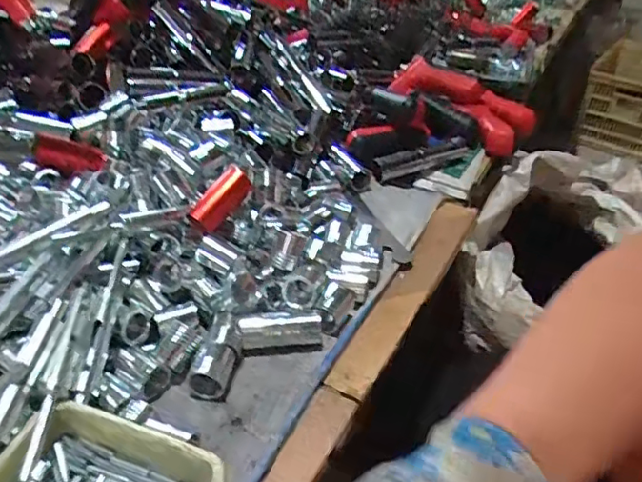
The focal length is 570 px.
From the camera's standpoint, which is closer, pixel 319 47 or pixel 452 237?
pixel 452 237

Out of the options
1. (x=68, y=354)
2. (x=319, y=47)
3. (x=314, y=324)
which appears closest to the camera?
(x=68, y=354)

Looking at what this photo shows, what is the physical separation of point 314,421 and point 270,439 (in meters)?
0.038

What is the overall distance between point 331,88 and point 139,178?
13.19 inches

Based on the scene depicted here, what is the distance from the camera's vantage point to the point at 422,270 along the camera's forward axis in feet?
1.819

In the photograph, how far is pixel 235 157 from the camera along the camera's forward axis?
1.968 feet

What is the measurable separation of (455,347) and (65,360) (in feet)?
1.724

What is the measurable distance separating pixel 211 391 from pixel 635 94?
6.519 feet

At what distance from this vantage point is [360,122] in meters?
0.783

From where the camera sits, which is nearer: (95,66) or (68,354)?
(68,354)

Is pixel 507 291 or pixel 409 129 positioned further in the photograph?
pixel 409 129

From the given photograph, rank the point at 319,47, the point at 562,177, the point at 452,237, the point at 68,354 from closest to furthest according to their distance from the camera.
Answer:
the point at 68,354, the point at 452,237, the point at 562,177, the point at 319,47

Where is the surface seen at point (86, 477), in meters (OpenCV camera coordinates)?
(-0.153, 0.154, 0.370)

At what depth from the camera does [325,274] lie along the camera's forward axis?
501 mm

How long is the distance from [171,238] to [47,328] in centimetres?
14.1

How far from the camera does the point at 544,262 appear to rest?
0.939 m

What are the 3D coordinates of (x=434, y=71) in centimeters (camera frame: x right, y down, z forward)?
(16.1, -23.9, 80.5)

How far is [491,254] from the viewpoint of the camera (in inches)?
26.90

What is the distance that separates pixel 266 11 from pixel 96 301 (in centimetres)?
61.6

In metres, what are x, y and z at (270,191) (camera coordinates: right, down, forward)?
(-0.050, -0.048, 0.556)

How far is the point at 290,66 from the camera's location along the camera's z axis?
2.508ft

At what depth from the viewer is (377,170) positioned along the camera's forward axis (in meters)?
0.678

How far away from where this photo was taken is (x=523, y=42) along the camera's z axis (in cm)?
107.5
